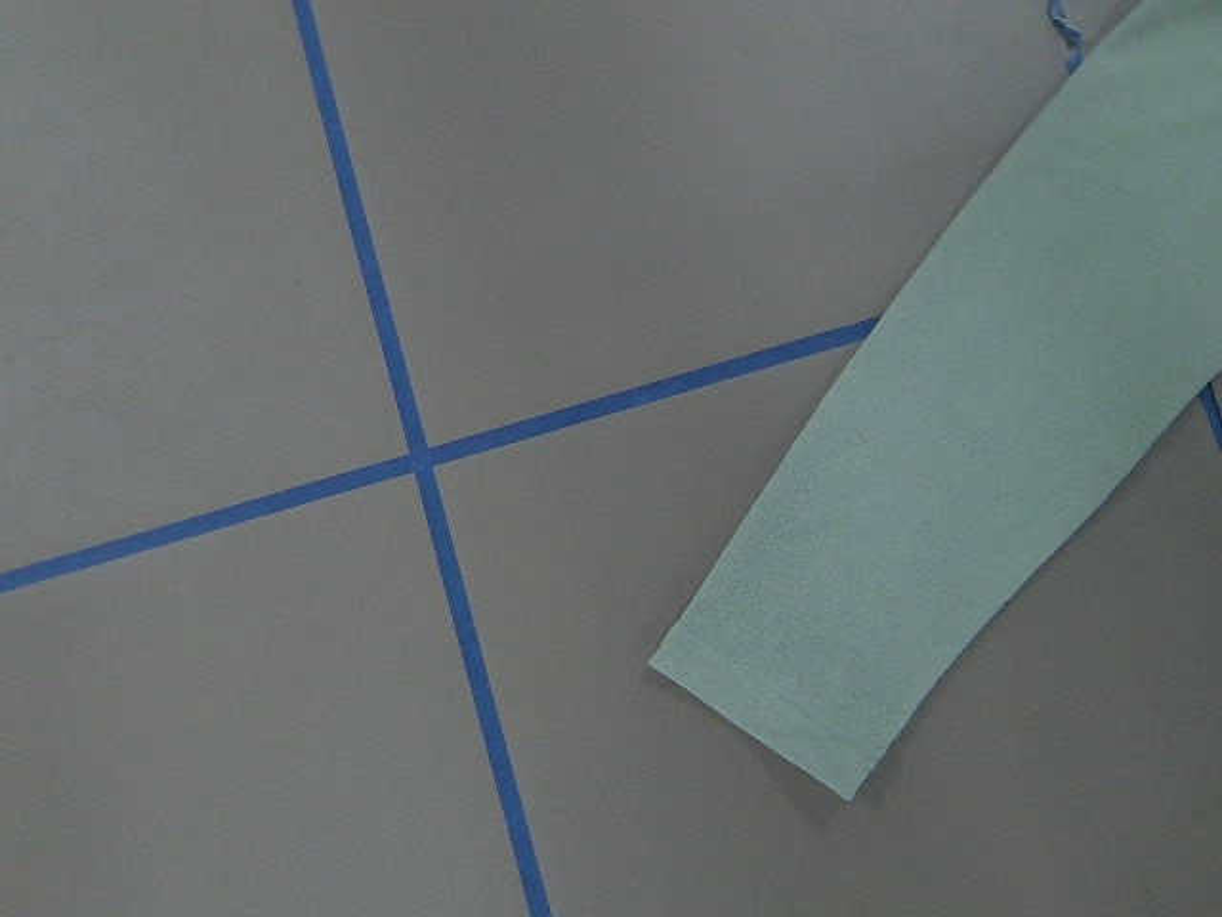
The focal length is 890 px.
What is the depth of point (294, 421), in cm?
46.7
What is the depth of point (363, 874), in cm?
43.5
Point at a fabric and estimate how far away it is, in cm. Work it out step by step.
Position in the image: (1054, 333)
Endpoints: (895, 302), (1118, 482)
Size in pixels = sqrt((1118 - 895)^2 + (482 - 302)^2) = 287 px
Real size: about 14.3 cm
Distance from the camera = focal length * real size / size in pixels = 890 * 14.3 / 287 = 44.3 cm
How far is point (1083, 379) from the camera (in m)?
0.452
